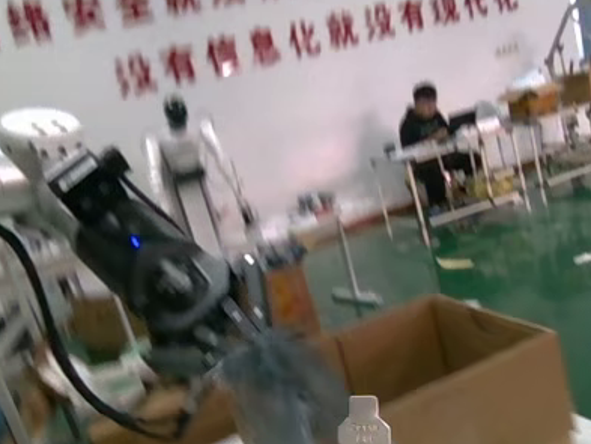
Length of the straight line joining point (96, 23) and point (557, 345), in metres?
4.795m
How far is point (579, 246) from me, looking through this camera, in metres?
3.504m
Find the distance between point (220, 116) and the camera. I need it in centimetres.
498.0cm
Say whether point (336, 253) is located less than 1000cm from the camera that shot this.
Yes
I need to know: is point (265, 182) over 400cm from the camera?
Yes
